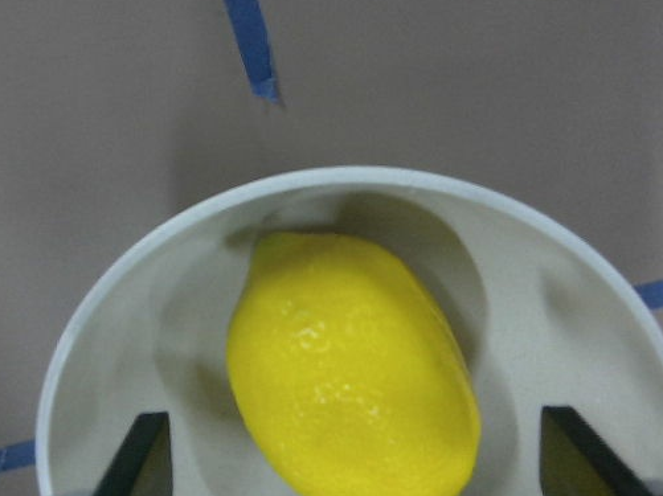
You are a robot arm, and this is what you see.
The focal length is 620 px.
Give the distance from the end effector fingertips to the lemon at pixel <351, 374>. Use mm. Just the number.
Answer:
22
